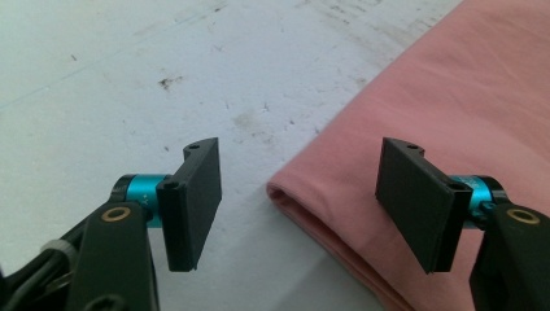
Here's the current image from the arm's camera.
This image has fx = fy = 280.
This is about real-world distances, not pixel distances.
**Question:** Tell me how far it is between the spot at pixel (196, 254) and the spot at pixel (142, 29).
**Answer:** 0.165 m

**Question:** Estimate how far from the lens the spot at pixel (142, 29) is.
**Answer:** 0.181 m

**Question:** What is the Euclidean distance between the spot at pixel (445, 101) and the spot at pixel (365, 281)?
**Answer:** 0.107 m

